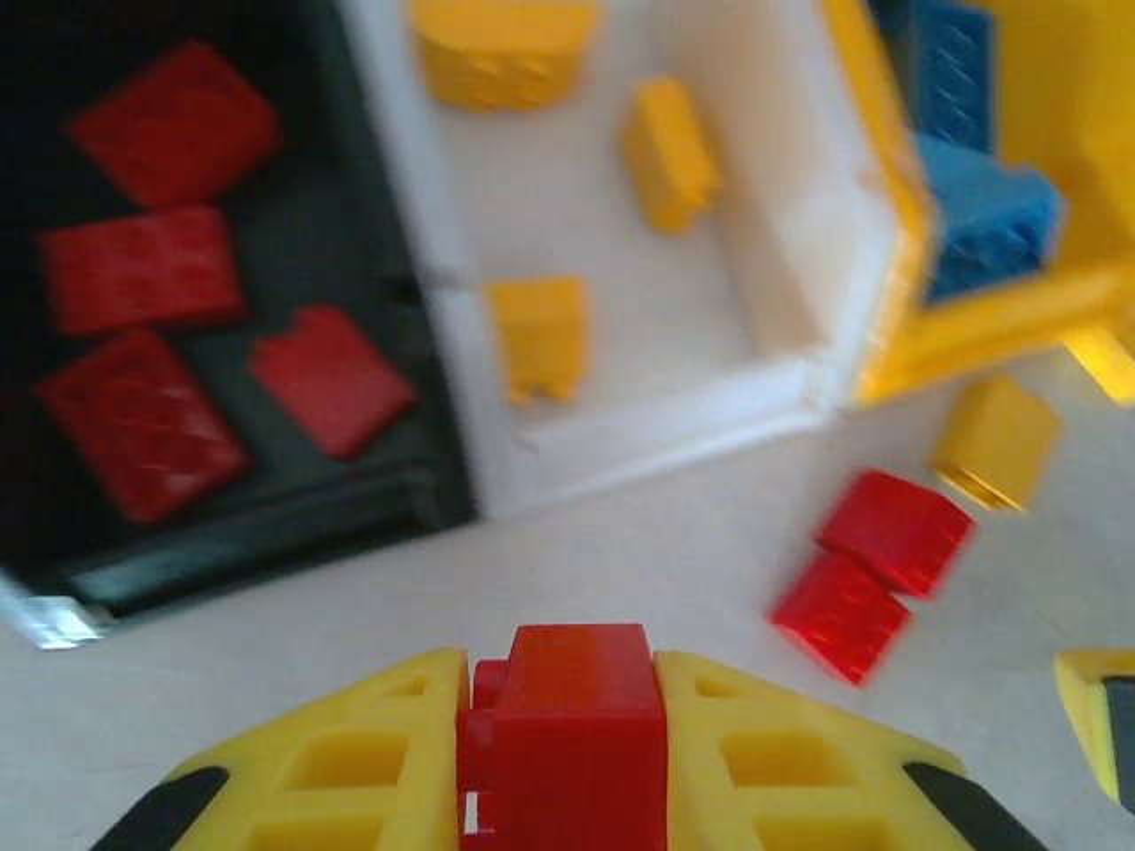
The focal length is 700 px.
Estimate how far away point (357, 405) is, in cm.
21.4
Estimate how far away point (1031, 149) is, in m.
0.251
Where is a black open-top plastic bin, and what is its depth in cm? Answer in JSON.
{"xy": [316, 231], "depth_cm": 23.3}
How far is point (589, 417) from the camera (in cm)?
19.5
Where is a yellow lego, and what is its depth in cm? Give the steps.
Position in the image: (676, 172)
Edges: (640, 86), (693, 219)
Size in the image = √((693 − 640)² + (219 − 86)²) = 143 px
Real size ≈ 4.7 cm
Distance from the camera = focal length × real size / size in the image = 700 × 4.7 / 143 = 23.0 cm
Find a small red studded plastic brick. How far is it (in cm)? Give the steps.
Position in the image: (128, 403)
Edges: (92, 352), (195, 500)
Size in the image = √((195 − 92)² + (500 − 352)²) = 180 px
Real size ≈ 5.3 cm
Distance from the camera = focal length × real size / size in the image = 700 × 5.3 / 180 = 20.6 cm
